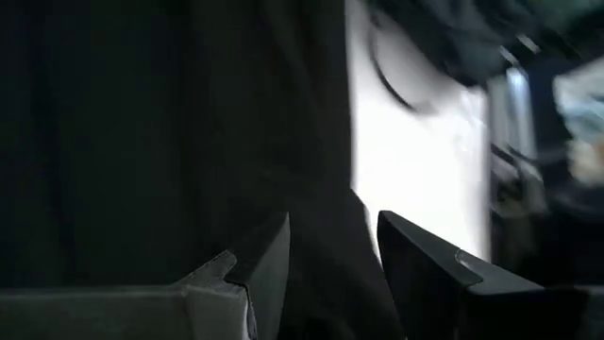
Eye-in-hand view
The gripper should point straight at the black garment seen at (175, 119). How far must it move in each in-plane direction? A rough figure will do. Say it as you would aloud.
Left by ten centimetres and up by two centimetres.

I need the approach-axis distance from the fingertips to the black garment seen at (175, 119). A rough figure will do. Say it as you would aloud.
Twelve centimetres.

